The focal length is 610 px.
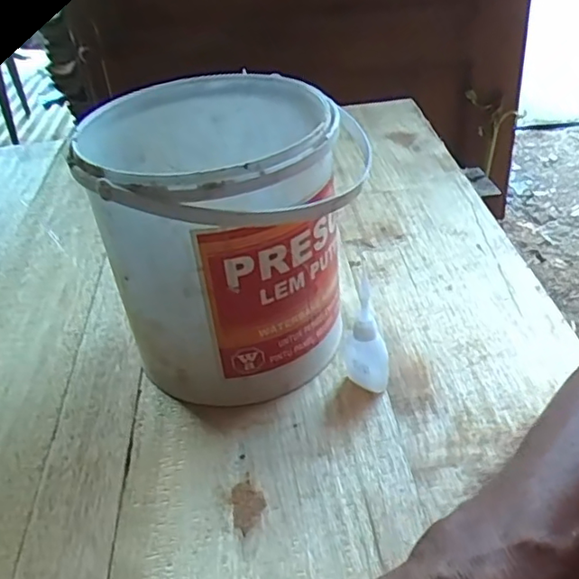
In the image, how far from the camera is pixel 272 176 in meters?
0.351

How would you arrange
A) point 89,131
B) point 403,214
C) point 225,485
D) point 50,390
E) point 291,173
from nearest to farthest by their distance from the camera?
point 291,173
point 225,485
point 89,131
point 50,390
point 403,214

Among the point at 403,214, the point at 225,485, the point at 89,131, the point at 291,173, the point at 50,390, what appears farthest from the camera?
the point at 403,214

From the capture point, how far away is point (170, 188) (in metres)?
0.345

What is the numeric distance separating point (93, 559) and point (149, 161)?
0.300m

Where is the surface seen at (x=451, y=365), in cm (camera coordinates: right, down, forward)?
(12.5, 5.9, 47.0)

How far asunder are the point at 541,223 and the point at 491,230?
73.28 inches

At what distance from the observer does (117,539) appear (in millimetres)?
378

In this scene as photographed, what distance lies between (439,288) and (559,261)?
1.707 m

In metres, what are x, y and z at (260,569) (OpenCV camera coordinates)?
(-0.017, 0.163, 0.354)

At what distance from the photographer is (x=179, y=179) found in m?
0.343

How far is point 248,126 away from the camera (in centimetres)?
49.6

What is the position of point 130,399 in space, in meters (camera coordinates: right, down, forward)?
(-0.124, 0.086, 0.473)

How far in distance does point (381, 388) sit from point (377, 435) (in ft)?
0.133

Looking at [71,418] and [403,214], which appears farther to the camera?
[403,214]

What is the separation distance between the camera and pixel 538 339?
485 millimetres

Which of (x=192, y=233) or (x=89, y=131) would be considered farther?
(x=89, y=131)

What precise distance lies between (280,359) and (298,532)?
121 millimetres

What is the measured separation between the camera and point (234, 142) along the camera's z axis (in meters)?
0.503

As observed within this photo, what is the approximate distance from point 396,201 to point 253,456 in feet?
1.223

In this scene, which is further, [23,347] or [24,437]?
[23,347]

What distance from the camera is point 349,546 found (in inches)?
14.16

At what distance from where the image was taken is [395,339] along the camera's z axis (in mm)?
502
